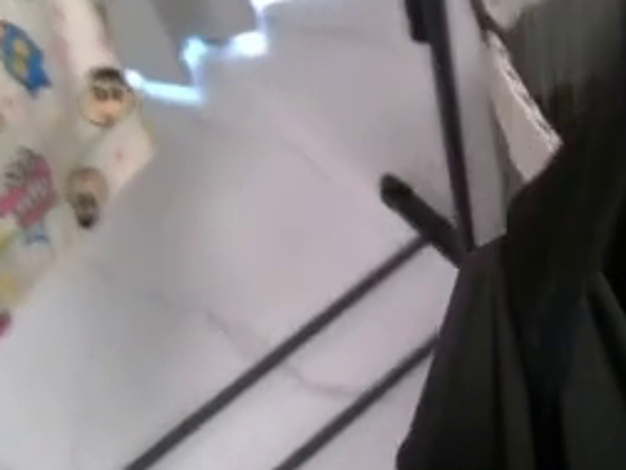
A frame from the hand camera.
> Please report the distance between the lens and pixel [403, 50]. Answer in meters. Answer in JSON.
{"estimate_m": 1.42}
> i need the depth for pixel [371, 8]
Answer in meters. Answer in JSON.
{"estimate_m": 1.50}
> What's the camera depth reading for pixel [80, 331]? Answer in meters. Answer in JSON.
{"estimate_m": 1.24}
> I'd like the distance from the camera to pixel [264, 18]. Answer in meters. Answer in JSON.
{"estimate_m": 1.54}
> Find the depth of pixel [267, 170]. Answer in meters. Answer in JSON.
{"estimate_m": 1.34}
